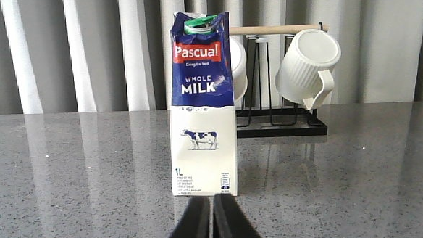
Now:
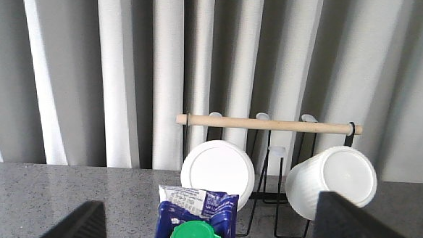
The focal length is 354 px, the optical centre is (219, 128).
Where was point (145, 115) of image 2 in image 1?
[158, 61]
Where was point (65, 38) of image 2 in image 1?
out of view
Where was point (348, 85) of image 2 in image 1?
[319, 15]
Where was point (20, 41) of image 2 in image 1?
[55, 9]
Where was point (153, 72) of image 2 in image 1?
[161, 20]
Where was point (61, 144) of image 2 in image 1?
[90, 91]
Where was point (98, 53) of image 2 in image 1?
[116, 13]
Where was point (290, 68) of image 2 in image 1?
[270, 3]
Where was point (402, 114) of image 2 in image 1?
[370, 40]
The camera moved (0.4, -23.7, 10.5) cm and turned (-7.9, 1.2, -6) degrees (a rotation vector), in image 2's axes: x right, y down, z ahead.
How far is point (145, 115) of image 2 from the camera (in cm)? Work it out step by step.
Same point in image 1: (158, 61)
Lens distortion: small
Corrected for the turn = (158, 61) rotated by (7.9, -1.2, 6) degrees = (158, 2)
Disparity in y = 2 - 115 = -113 px
Pixels from centre = 2 - 128 = -126 px
Depth = (focal length · move down - pixels from centre · move ahead) / disparity = (354 · (-23.7) - (-126) · 10.5) / (-113) = (-8389.8 - (-1323)) / (-113) = -7066.8 / (-113) = 62.5 cm
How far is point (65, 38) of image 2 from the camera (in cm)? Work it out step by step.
Same point in image 1: out of view, so can't triangulate
Estimated depth ≈ 55.6 cm
